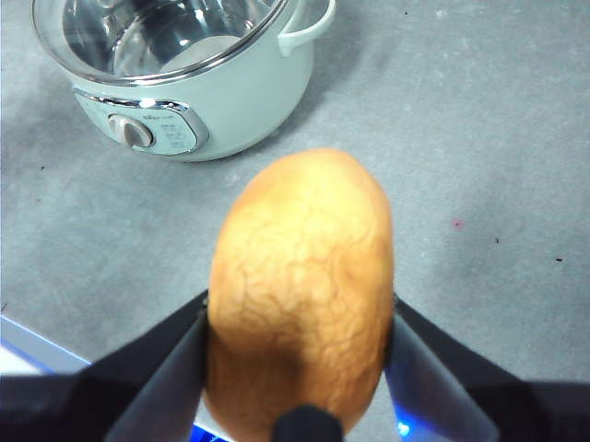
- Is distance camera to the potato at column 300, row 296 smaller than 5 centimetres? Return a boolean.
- False
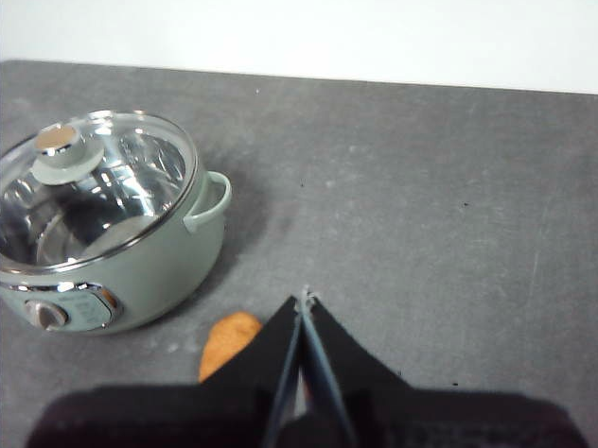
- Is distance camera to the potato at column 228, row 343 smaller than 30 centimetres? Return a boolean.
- False
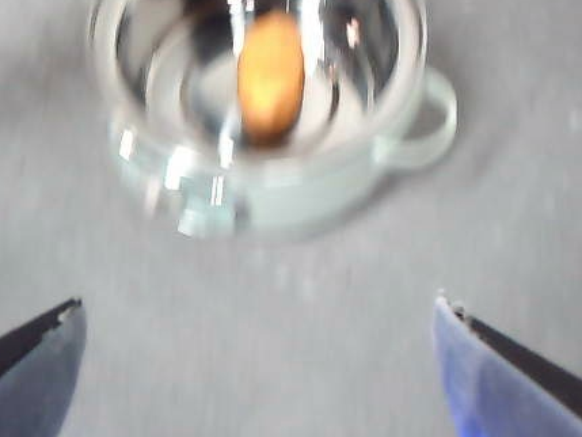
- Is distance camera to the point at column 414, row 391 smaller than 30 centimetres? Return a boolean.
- False
